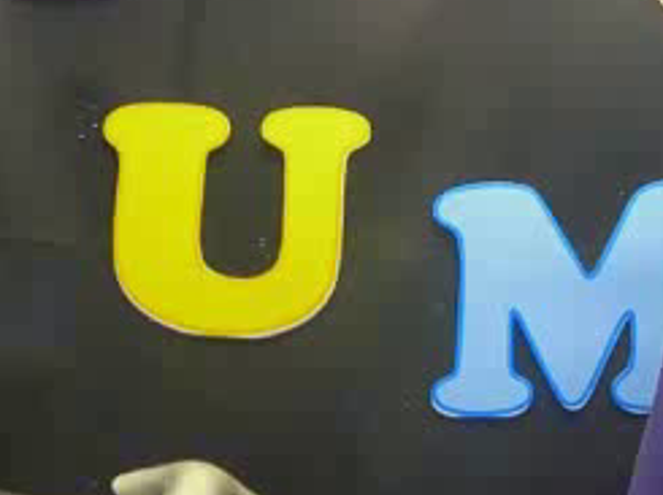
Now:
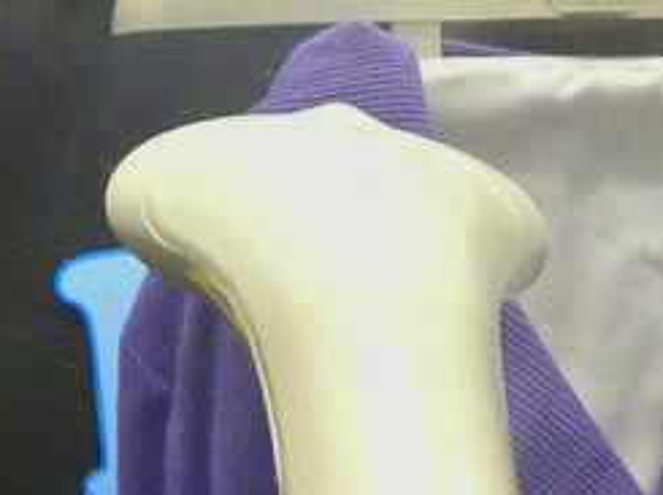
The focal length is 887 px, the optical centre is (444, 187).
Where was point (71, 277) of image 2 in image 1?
[449, 204]
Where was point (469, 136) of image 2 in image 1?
out of view
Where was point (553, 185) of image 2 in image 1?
out of view
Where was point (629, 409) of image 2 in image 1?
out of view
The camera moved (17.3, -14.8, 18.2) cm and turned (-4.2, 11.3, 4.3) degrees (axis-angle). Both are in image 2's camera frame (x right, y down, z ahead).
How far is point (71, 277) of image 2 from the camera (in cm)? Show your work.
Match in image 1: (449, 204)
Lens distortion: too large to triangulate
Depth ≈ 82.0 cm
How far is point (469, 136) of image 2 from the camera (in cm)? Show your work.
Match in image 1: out of view, so can't triangulate
Depth ≈ 32.7 cm
